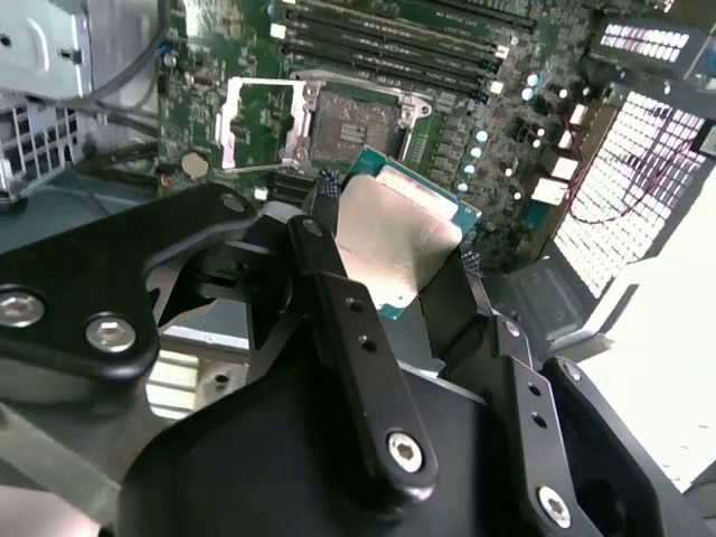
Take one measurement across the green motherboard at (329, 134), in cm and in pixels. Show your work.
Physical span ~ 29.4 cm
Opposite edges: (160, 134), (555, 134)
Span in pixels = 555 - 160 = 395 px
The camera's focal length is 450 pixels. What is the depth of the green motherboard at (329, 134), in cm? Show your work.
Depth = focal length * physical span / span in pixels = 450 * 29.4 / 395 = 33.5 cm
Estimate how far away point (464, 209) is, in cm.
14.2
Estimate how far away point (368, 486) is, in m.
0.058
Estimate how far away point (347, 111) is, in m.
0.321
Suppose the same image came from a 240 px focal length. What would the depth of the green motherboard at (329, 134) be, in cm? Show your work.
Depth = focal length * physical span / span in pixels = 240 * 29.4 / 395 = 17.9 cm
